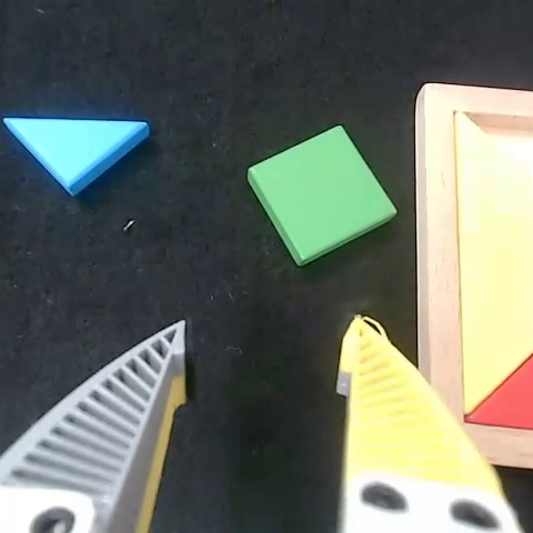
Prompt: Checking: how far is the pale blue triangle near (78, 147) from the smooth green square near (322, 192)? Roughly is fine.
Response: 3 in

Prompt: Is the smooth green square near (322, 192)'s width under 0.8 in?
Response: no

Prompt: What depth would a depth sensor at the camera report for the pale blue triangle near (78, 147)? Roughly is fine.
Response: 6 in

